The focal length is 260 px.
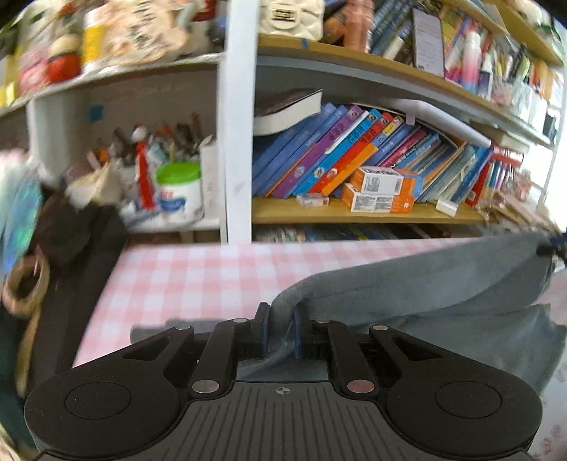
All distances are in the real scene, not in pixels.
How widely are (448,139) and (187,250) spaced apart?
586 mm

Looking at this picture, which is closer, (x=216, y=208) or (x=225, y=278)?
(x=225, y=278)

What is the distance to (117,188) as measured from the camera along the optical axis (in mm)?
455

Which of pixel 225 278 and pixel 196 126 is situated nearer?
pixel 225 278

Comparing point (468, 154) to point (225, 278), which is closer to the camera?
point (225, 278)

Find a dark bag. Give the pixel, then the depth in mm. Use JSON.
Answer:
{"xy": [71, 227], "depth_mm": 276}

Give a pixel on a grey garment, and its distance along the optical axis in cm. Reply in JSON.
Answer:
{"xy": [425, 294], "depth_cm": 20.3}

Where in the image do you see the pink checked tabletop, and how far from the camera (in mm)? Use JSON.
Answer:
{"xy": [184, 277], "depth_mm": 360}

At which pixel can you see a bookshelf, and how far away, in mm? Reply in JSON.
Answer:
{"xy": [354, 215], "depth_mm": 478}

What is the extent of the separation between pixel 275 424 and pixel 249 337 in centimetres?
4.9

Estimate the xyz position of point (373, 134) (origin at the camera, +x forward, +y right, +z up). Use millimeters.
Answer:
(466, 173, 217)

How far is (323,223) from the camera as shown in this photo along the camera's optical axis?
22.33 inches

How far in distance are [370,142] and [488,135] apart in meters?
0.431

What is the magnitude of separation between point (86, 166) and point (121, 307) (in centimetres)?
39.0

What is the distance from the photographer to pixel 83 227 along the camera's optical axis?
0.304 meters

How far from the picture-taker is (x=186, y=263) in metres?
0.386

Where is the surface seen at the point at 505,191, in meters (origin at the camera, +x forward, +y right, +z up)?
(0.563, 0.642, 0.158)

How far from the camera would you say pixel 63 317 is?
0.743ft

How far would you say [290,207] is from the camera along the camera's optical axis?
0.479 metres

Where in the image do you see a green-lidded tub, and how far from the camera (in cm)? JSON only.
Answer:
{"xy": [179, 192], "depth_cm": 43.2}

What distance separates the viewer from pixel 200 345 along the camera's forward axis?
0.289 feet

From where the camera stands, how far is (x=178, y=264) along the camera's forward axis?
0.382m
